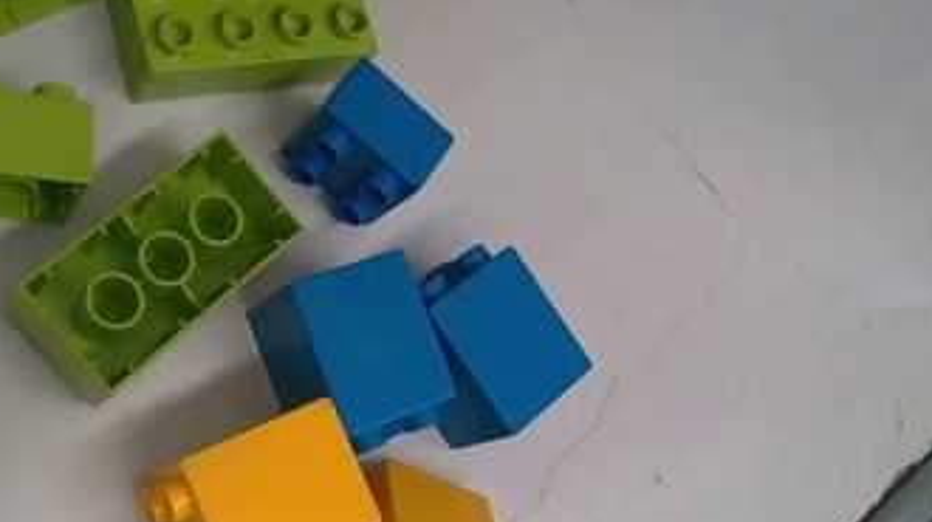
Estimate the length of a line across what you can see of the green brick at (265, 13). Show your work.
Real size ~ 6.4 cm
Opposite edges: (114, 29), (365, 4)
Size in the image = sqrt((365 - 114)**2 + (29 - 4)**2) = 252 px
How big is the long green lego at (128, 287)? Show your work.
Real size ~ 6.7 cm
Opposite edges: (45, 357), (260, 178)
Size in the image = sqrt((260 - 45)**2 + (357 - 178)**2) = 280 px
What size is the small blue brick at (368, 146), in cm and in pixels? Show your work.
Real size ~ 3.3 cm
Opposite edges: (325, 196), (411, 99)
Size in the image = sqrt((411 - 325)**2 + (196 - 99)**2) = 130 px
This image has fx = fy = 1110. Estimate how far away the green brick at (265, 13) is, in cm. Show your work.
Distance from the camera = focal length * real size / size in the image = 1110 * 6.4 / 252 = 28.2 cm
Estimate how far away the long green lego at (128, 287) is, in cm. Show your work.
Distance from the camera = focal length * real size / size in the image = 1110 * 6.7 / 280 = 26.6 cm
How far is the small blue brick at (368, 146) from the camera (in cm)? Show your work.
Distance from the camera = focal length * real size / size in the image = 1110 * 3.3 / 130 = 28.2 cm
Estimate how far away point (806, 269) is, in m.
0.370
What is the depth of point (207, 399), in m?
0.273
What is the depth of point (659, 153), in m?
0.352
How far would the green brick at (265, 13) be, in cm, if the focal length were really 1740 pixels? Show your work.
Distance from the camera = focal length * real size / size in the image = 1740 * 6.4 / 252 = 44.2 cm
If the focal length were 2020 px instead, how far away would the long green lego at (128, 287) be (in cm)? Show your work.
Distance from the camera = focal length * real size / size in the image = 2020 * 6.7 / 280 = 48.3 cm
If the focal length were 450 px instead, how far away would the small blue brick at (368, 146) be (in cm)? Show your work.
Distance from the camera = focal length * real size / size in the image = 450 * 3.3 / 130 = 11.4 cm
